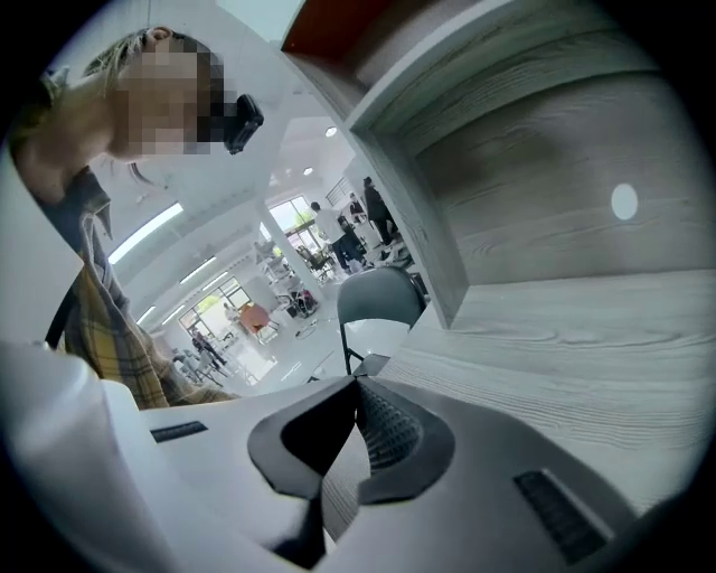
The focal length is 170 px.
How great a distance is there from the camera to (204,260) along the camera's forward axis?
3136 millimetres

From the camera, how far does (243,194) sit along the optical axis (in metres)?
2.64

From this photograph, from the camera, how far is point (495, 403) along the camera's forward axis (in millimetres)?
134

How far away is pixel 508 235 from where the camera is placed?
22.1 cm

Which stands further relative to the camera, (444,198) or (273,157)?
(273,157)

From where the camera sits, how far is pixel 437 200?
0.27 metres

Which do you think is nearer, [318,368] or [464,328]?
[464,328]

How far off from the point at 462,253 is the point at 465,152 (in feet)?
0.60

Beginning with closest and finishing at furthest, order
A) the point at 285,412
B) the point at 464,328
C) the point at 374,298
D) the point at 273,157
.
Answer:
the point at 285,412 < the point at 464,328 < the point at 374,298 < the point at 273,157

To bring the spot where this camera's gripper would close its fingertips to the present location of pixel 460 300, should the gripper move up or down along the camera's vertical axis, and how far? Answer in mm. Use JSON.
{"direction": "up", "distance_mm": 34}

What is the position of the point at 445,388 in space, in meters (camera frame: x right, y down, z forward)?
(0.112, 0.128, 0.187)

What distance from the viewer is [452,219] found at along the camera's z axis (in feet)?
0.90

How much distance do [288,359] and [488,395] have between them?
2.49m

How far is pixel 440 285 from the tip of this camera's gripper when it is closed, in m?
0.21

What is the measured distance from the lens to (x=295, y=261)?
11.060 feet

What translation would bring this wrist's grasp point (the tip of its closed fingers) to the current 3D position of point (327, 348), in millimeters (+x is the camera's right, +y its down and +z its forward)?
(-373, 640, 1824)

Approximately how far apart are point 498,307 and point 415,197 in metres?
0.23

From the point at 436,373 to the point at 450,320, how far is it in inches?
3.87

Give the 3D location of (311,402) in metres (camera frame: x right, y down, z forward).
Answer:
(-0.023, 0.055, 0.072)

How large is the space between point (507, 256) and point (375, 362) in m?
0.66

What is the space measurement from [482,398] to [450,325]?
0.14m

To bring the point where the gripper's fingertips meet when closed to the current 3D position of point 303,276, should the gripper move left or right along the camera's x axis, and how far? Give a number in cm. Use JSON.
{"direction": "left", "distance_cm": 115.9}

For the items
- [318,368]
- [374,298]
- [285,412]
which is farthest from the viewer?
[318,368]

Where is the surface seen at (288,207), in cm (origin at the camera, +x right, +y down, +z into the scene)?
(-171.2, -200.1, 364.6)

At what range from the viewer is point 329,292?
11.542ft

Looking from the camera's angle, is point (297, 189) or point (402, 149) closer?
point (402, 149)

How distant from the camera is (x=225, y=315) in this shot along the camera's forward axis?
369.7cm
